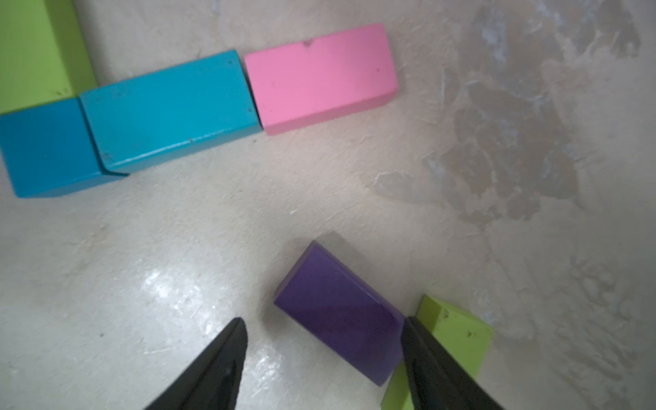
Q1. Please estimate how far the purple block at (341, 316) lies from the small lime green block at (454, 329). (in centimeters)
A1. 5.4 cm

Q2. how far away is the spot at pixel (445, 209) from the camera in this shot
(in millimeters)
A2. 120 mm

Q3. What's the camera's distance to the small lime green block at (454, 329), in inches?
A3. 4.2 in

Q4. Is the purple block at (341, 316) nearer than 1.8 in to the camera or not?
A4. No

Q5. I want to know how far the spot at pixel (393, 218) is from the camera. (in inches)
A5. 4.6 in

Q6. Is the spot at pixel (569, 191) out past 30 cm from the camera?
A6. No

